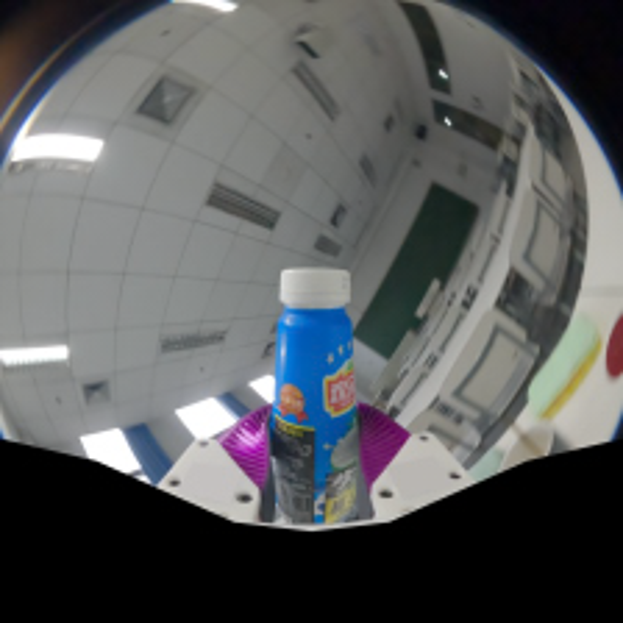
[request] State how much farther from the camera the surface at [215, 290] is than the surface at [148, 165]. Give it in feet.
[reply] 5.0 feet.
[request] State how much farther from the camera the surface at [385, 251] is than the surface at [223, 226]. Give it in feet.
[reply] 10.7 feet.
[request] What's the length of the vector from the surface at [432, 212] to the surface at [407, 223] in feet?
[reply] 2.5 feet.
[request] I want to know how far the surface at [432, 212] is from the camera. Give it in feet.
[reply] 17.5 feet.
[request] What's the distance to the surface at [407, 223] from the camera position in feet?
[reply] 18.4 feet.
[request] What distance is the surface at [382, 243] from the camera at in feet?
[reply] 19.4 feet.
